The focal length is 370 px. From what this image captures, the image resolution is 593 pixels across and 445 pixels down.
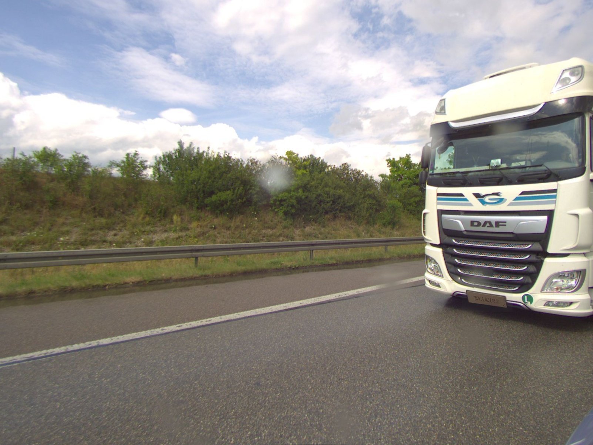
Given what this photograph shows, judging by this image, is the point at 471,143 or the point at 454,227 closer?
the point at 454,227

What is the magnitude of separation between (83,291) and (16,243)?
6.70 meters

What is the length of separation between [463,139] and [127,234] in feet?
42.8

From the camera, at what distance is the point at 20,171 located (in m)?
13.8

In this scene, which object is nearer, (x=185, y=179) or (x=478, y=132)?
(x=478, y=132)

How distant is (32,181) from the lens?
1514 centimetres

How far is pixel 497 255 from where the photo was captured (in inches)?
212

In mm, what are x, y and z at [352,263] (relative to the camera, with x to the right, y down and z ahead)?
(1936, 1352, 12651)

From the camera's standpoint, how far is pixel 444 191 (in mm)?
6146

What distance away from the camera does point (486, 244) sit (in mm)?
5489

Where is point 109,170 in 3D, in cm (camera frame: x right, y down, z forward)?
(-867, -233, 1750)

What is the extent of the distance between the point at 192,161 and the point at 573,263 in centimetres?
1726

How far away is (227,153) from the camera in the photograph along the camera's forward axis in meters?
21.4

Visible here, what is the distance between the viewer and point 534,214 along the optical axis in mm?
4928

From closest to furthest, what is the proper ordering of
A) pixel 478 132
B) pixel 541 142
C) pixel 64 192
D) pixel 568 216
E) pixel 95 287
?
pixel 568 216 → pixel 478 132 → pixel 541 142 → pixel 95 287 → pixel 64 192

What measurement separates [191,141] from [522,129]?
56.3 ft

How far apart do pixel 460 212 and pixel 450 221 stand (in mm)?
260

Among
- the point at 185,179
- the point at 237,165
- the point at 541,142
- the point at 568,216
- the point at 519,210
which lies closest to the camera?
the point at 568,216

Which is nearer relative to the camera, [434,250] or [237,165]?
[434,250]

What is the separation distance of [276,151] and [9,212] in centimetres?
1373

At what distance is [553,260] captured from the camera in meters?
4.75

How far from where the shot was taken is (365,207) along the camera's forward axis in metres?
24.2

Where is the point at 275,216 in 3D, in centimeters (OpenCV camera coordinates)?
(-117, -36, 2059)
